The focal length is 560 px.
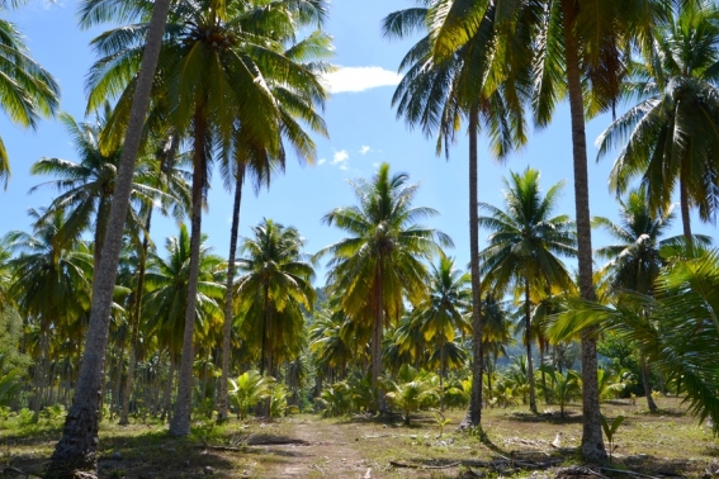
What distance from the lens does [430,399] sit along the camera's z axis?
2200cm

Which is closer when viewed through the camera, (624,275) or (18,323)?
(624,275)

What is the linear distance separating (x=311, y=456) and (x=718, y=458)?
27.8 feet

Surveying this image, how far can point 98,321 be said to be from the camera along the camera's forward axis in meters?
7.83

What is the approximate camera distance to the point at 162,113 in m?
15.3

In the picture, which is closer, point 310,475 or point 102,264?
point 102,264

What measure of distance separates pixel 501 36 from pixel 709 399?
846 cm

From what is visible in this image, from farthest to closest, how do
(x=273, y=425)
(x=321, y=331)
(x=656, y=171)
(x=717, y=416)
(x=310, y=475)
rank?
1. (x=321, y=331)
2. (x=273, y=425)
3. (x=656, y=171)
4. (x=310, y=475)
5. (x=717, y=416)

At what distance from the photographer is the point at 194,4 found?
1452cm

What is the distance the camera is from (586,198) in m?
11.0

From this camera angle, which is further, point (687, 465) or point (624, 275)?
point (624, 275)

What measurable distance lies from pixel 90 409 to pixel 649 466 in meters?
9.30

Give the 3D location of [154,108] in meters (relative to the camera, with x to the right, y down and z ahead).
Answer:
(-5.51, -3.52, 15.12)

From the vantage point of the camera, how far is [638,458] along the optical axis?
11.4 metres

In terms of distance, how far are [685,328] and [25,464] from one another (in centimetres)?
1188

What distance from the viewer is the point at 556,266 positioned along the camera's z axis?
986 inches

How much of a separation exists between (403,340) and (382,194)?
56.7 ft

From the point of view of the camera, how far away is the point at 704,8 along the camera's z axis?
1646cm

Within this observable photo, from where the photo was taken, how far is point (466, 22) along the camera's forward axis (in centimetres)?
1084

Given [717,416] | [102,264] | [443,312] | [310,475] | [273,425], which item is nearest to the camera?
[717,416]

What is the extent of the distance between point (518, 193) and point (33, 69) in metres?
20.0

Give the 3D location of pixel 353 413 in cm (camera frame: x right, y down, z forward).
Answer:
(-36, 999, 3220)

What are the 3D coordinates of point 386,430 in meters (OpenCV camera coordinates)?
(0.94, 6.78, 19.97)
